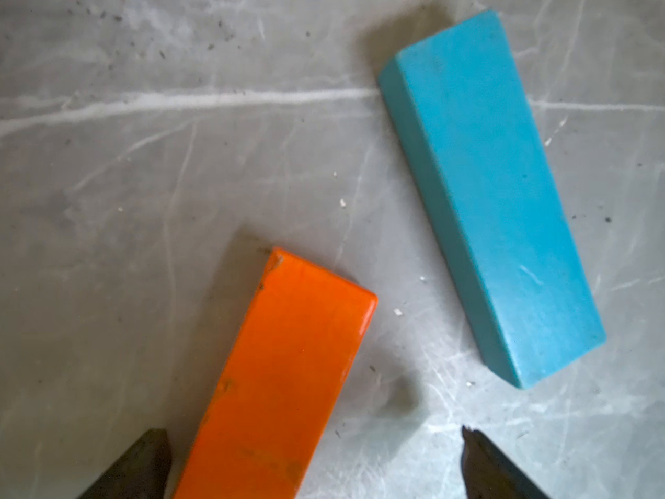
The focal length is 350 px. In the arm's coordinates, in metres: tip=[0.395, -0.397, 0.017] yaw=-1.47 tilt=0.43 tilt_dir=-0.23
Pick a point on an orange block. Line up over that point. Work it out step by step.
Orange block: pixel (271, 409)
Spot straight below the gripper: (309, 449)
Error right in the image ≈ -0.010 m
Error up in the image ≈ 0.015 m
Image right, in the arm's axes = (cos(yaw), sin(yaw)) = (cos(-1.47), sin(-1.47)) = (0.101, -0.995)
Image up, in the arm's axes = (-sin(yaw), cos(yaw)) = (0.995, 0.101)
Move = error right × image right + error up × image up = -0.010 × (0.101, -0.995) + 0.015 × (0.995, 0.101) = (0.014, 0.011) m
Target = tip + move = (0.395, -0.397) + (0.014, 0.011) = (0.409, -0.386) m
Length of the move = √(0.014² + 0.011²) = 0.018 m
Lined up before the move (within 0.02 m)? 0.018 < 0.02, so yes
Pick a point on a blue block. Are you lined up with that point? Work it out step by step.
Blue block: pixel (489, 197)
Spot straight below the gripper: (309, 449)
Error right in the image ≈ 0.047 m
Error up in the image ≈ 0.064 m
Image right, in the arm's axes = (cos(yaw), sin(yaw)) = (cos(-1.47), sin(-1.47)) = (0.101, -0.995)
Image up, in the arm's axes = (-sin(yaw), cos(yaw)) = (0.995, 0.101)
Move = error right × image right + error up × image up = 0.047 × (0.101, -0.995) + 0.064 × (0.995, 0.101) = (0.068, -0.040) m
Target = tip + move = (0.395, -0.397) + (0.068, -0.040) = (0.463, -0.437) m
Length of the move = √(0.068² + (-0.040)²) = 0.079 m
Lined up (within 0.02 m)? 0.079 ≥ 0.02, so no
